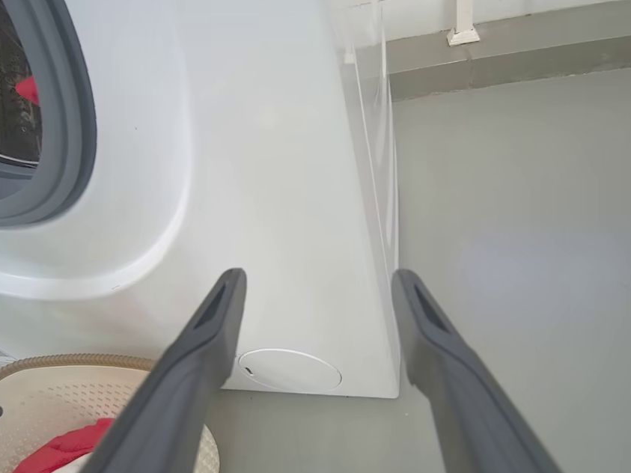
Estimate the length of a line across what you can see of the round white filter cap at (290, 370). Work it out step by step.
Actual size ≈ 10.1 cm
Opposite edges: (243, 368), (340, 373)
Apparent size = √((340 - 243)² + (373 - 368)²) = 97 px
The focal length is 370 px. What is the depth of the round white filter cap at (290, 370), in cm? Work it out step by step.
Distance from the camera = focal length × actual size / apparent size = 370 × 10.1 / 97 = 38.5 cm
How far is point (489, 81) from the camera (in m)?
0.77
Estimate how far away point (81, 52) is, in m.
0.18
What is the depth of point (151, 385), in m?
0.07
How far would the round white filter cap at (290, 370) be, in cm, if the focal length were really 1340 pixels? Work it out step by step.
Distance from the camera = focal length × actual size / apparent size = 1340 × 10.1 / 97 = 139.5 cm
